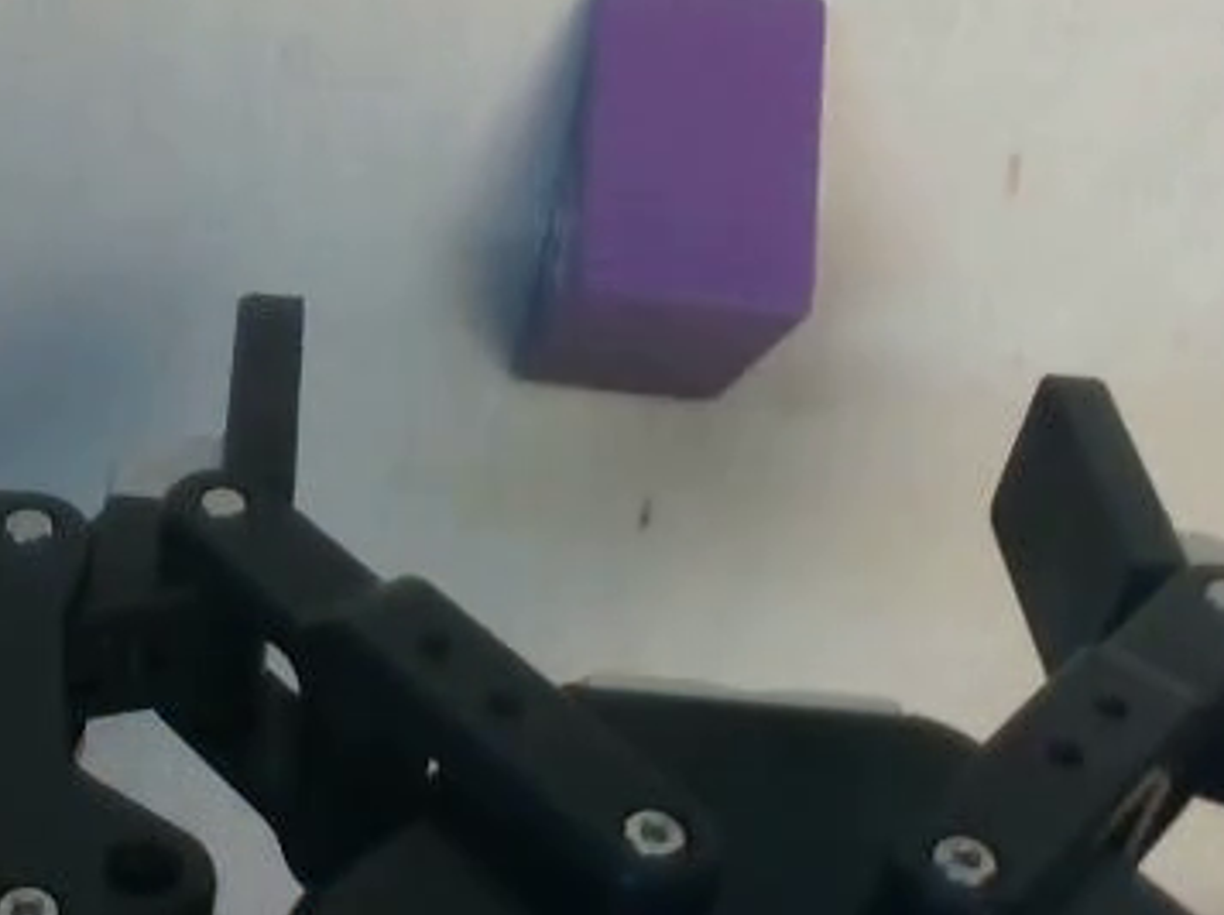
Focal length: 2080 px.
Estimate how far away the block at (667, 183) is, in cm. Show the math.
Real span ≈ 3.0 cm
Opposite edges: (565, 169), (816, 204)
Apparent span = √((816 - 565)² + (204 - 169)²) = 253 px
Depth = focal length · real span / apparent span = 2080 · 3.0 / 253 = 24.7 cm
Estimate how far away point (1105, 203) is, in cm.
27.5
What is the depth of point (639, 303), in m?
0.251
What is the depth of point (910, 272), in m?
0.281
